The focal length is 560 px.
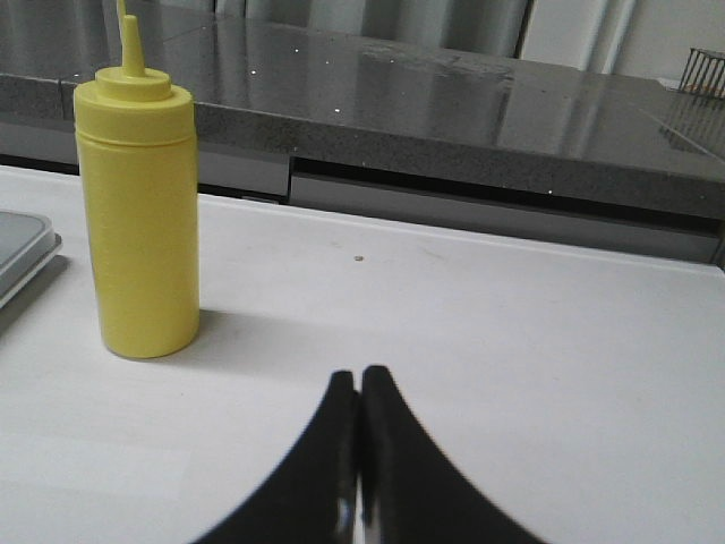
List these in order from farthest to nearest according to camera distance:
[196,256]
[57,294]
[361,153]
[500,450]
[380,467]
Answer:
[361,153], [57,294], [196,256], [500,450], [380,467]

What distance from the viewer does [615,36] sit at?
40.39 inches

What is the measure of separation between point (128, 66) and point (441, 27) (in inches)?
35.21

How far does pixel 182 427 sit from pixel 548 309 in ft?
1.017

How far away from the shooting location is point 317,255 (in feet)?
1.663

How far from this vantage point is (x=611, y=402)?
381 mm

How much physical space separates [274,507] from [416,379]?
319mm

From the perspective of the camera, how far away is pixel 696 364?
435 mm

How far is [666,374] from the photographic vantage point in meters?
0.418

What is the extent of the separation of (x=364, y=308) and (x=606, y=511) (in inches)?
8.41

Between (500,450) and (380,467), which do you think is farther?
(500,450)

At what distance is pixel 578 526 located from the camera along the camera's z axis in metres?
0.293

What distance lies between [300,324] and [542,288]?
0.229 meters

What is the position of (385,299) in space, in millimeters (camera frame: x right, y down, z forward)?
(22, 34, 458)

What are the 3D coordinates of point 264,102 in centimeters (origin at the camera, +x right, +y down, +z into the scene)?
(-9.6, -15.9, 57.0)

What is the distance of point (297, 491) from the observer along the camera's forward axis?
2.81 inches

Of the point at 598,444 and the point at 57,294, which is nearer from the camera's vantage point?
the point at 598,444

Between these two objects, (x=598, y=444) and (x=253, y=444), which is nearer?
(x=253, y=444)

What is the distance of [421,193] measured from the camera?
0.592 metres

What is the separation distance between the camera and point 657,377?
41.2 centimetres

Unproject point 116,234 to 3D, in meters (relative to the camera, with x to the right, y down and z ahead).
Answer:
(-0.134, -0.014, 0.310)

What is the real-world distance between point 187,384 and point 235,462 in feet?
0.222

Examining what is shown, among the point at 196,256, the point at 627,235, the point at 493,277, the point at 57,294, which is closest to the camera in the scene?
the point at 196,256
